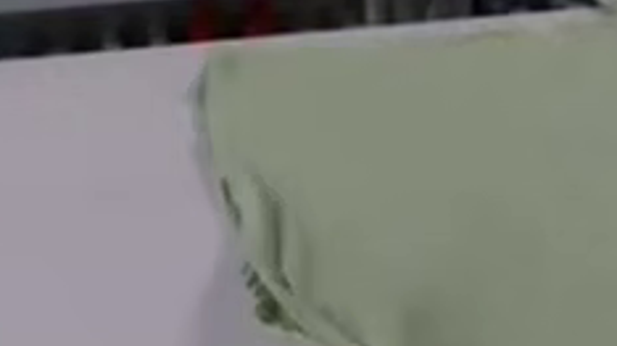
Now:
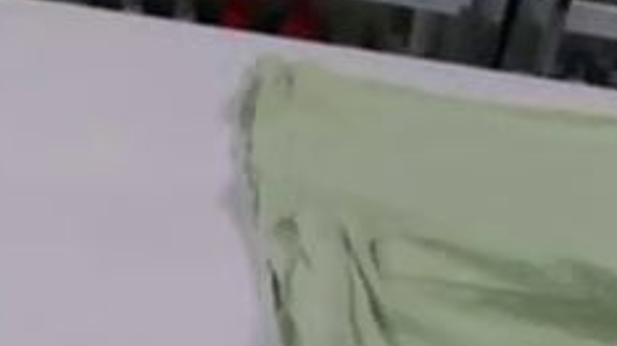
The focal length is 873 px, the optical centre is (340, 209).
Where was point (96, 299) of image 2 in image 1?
[103, 247]
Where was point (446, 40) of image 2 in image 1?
[396, 4]
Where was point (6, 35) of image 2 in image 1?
[7, 93]
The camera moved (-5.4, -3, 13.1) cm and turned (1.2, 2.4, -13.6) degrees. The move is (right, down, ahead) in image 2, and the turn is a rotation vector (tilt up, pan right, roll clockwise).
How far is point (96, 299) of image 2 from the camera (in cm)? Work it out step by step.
Match in image 1: (103, 247)
Lens distortion: small
Corrected for the turn = (103, 247) rotated by (-1.2, -2.4, 13.6) degrees = (59, 204)
Parallax in y = 204 - 299 = -95 px
Pixels from centre = 204 - 209 = -5 px
Depth = (focal length * move down - pixels from centre * move ahead) / parallax = (873 * (-3) - (-5) * 13.1) / (-95) = (-2619 - (-65.5)) / (-95) = -2553.5 / (-95) = 26.9 cm
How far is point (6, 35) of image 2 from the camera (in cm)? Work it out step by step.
Match in image 1: (7, 93)
Lens distortion: small
Corrected for the turn = (7, 93) rotated by (-1.2, -2.4, 13.6) degrees = (1, 29)
Parallax in y = 29 - 35 = -6 px, too small to triangulate
Depth ~ 43.1 cm
